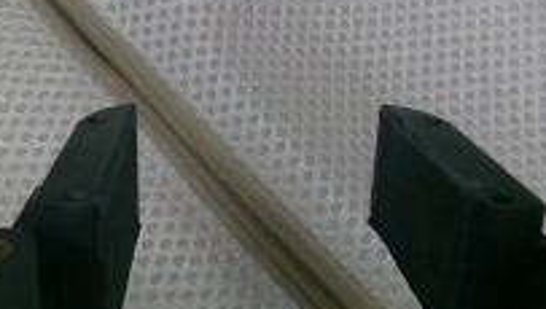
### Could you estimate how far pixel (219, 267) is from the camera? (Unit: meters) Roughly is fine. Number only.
0.15

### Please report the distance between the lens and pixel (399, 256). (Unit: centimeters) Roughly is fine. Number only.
10

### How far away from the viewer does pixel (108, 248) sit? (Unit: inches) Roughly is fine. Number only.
3

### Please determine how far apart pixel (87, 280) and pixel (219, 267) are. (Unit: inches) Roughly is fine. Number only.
3

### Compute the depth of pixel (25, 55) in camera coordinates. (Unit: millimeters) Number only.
162

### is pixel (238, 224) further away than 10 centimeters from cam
Yep.

